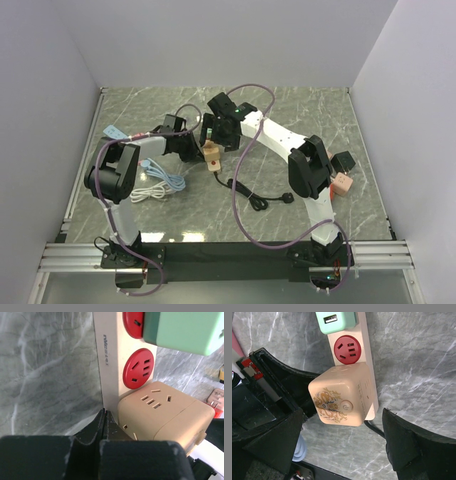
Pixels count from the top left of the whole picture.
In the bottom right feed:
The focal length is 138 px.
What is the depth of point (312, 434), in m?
0.34
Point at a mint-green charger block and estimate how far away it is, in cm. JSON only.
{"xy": [336, 321], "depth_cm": 11.5}
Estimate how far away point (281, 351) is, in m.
0.25
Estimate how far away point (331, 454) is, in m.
0.36
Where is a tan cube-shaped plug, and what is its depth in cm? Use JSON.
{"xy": [342, 394], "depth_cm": 13.3}
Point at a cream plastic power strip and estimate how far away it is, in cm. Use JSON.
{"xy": [369, 361], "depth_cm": 18.5}
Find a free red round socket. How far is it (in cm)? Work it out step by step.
Position in the image: (346, 348)
Edge pixels: (333, 349), (360, 349)
Size in pixels = 360 - 333 = 27 px
Physical size ≈ 3.6 cm
Distance from the camera = focal length × physical size / size in pixels = 138 × 3.6 / 27 = 18.4 cm
